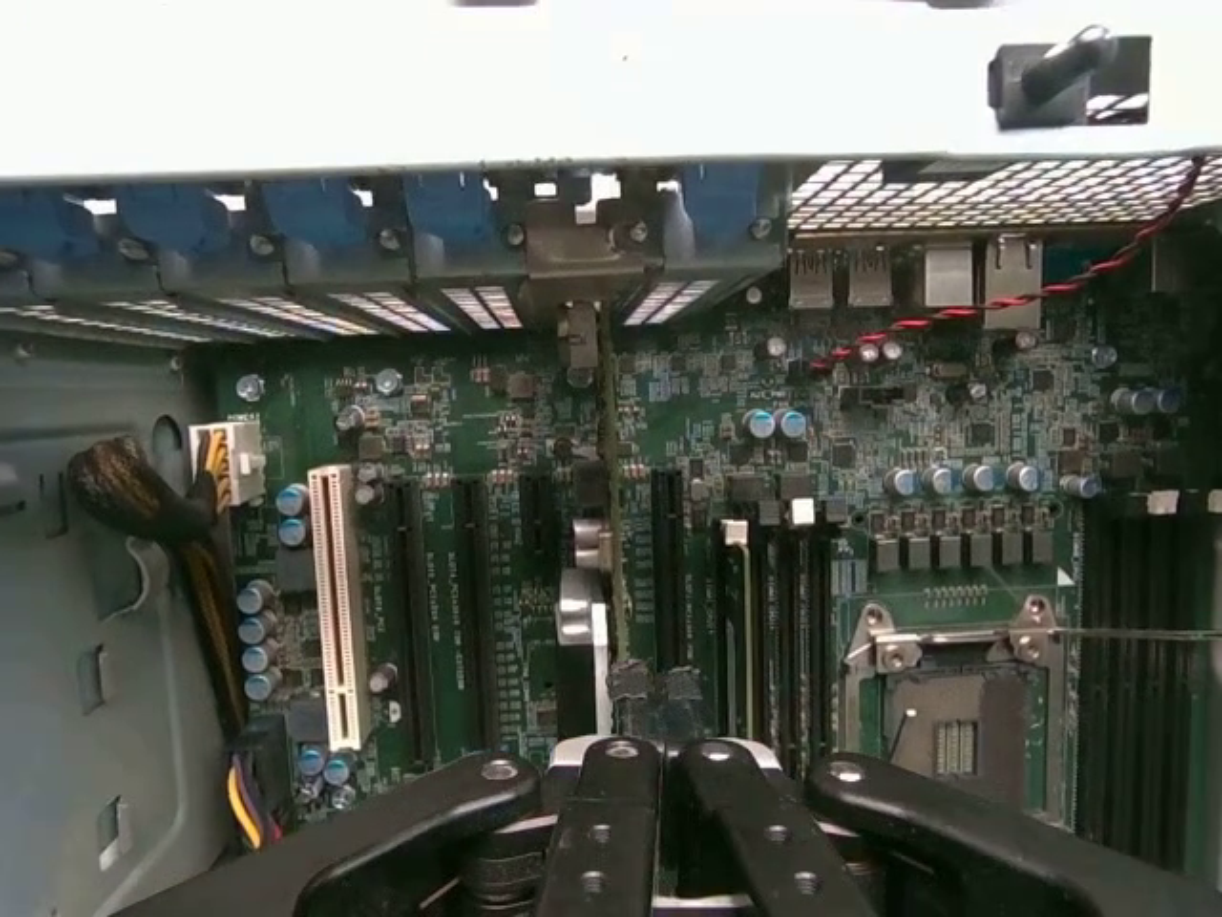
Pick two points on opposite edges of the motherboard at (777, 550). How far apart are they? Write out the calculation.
Real size ~ 27.5 cm
Edge pixels: (232, 548), (1080, 552)
Apparent size = sqrt((1080 - 232)**2 + (552 - 548)**2) = 848 px
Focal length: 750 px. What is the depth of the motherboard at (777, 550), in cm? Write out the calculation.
Depth = focal length * real size / apparent size = 750 * 27.5 / 848 = 24.3 cm
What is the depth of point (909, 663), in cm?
24.5
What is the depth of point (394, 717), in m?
0.240
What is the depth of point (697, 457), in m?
0.238
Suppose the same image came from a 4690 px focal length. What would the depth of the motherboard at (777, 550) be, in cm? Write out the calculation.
Depth = focal length * real size / apparent size = 4690 * 27.5 / 848 = 152.1 cm
